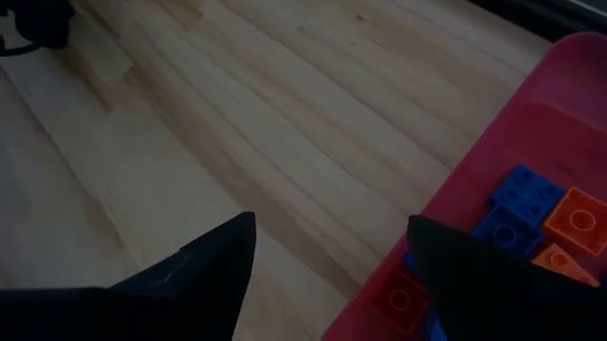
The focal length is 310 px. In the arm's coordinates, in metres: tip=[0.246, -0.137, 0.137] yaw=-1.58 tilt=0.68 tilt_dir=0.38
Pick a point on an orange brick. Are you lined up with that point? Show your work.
Orange brick: at (553, 260)
Spot straight below the gripper: (373, 241)
Error right in the picture ~ 0.112 m
Error up in the picture ~ -0.013 m
Picture right, in the arm's axes = (cos(yaw), sin(yaw)) = (cos(-1.58), sin(-1.58)) = (-0.009, -1.000)
Picture up, in the arm's axes = (-sin(yaw), cos(yaw)) = (1.000, -0.009)
Move = error right * picture right + error up * picture up = 0.112 * (-0.009, -1.000) + (-0.013) * (1.000, -0.009) = (-0.014, -0.112) m
Target = tip + move = (0.246, -0.137) + (-0.014, -0.112) = (0.232, -0.249) m
Distance to move = sqrt((-0.014)**2 + (-0.112)**2) = 0.113 m
Lined up (within 0.02 m)? 0.113 >= 0.02, so no
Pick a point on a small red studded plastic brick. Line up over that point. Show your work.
Small red studded plastic brick: at (399, 303)
Spot straight below the gripper: (373, 241)
Error right in the picture ~ 0.017 m
Error up in the picture ~ -0.044 m
Picture right, in the arm's axes = (cos(yaw), sin(yaw)) = (cos(-1.58), sin(-1.58)) = (-0.009, -1.000)
Picture up, in the arm's axes = (-sin(yaw), cos(yaw)) = (1.000, -0.009)
Move = error right * picture right + error up * picture up = 0.017 * (-0.009, -1.000) + (-0.044) * (1.000, -0.009) = (-0.044, -0.017) m
Target = tip + move = (0.246, -0.137) + (-0.044, -0.017) = (0.202, -0.154) m
Distance to move = sqrt((-0.044)**2 + (-0.017)**2) = 0.047 m
Lined up to begin with (within 0.02 m)? 0.047 >= 0.02, so no
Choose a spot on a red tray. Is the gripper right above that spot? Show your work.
Red tray: at (544, 134)
Spot straight below the gripper: (373, 241)
Error right in the picture ~ 0.130 m
Error up in the picture ~ 0.078 m
Picture right, in the arm's axes = (cos(yaw), sin(yaw)) = (cos(-1.58), sin(-1.58)) = (-0.009, -1.000)
Picture up, in the arm's axes = (-sin(yaw), cos(yaw)) = (1.000, -0.009)
Move = error right * picture right + error up * picture up = 0.130 * (-0.009, -1.000) + 0.078 * (1.000, -0.009) = (0.077, -0.131) m
Target = tip + move = (0.246, -0.137) + (0.077, -0.131) = (0.323, -0.268) m
Distance to move = sqrt(0.077**2 + (-0.131)**2) = 0.152 m
Lined up (within 0.02 m)? 0.152 >= 0.02, so no
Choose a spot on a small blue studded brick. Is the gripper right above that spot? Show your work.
Small blue studded brick: at (527, 194)
Spot straight below the gripper: (373, 241)
Error right in the picture ~ 0.106 m
Error up in the picture ~ 0.029 m
Picture right, in the arm's axes = (cos(yaw), sin(yaw)) = (cos(-1.58), sin(-1.58)) = (-0.009, -1.000)
Picture up, in the arm's axes = (-sin(yaw), cos(yaw)) = (1.000, -0.009)
Move = error right * picture right + error up * picture up = 0.106 * (-0.009, -1.000) + 0.029 * (1.000, -0.009) = (0.028, -0.106) m
Target = tip + move = (0.246, -0.137) + (0.028, -0.106) = (0.274, -0.243) m
Distance to move = sqrt(0.028**2 + (-0.106)**2) = 0.110 m
Lined up (within 0.02 m)? 0.110 >= 0.02, so no
